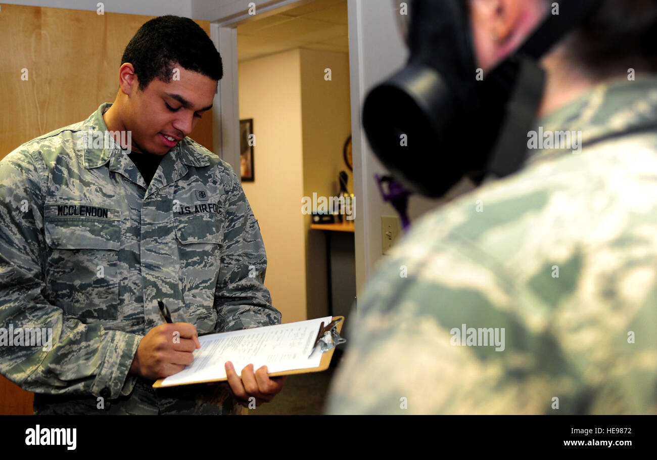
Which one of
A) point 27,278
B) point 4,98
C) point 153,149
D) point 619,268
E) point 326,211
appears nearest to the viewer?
point 619,268

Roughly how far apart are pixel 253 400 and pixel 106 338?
0.35 meters

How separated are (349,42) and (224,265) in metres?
0.73

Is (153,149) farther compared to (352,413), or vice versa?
(153,149)

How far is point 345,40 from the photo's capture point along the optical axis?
3.29 metres

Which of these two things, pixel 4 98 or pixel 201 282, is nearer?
pixel 201 282

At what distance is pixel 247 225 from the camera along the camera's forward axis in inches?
52.6

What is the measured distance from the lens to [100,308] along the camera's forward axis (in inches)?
43.7

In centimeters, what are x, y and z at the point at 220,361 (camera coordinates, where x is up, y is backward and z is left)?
(-24, -93, 20)

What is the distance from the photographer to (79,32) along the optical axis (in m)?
1.87

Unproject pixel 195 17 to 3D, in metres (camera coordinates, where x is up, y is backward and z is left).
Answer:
(0.94, -2.25, 0.59)

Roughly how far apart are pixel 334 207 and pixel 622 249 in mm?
3826

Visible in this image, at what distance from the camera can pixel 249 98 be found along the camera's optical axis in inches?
177

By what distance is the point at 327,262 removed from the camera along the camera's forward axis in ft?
13.9

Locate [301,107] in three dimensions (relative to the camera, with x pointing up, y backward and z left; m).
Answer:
(0.98, -4.09, 0.22)

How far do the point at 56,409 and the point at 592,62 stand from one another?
117cm

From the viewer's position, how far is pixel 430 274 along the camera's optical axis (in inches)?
9.8

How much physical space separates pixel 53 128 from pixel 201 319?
1101 mm

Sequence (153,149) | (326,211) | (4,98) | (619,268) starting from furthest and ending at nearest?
(326,211), (4,98), (153,149), (619,268)

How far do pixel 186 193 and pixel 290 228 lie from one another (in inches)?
118

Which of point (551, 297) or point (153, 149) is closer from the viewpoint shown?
point (551, 297)

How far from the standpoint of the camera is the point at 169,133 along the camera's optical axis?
1.18 m

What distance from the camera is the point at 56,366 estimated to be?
1.03 meters
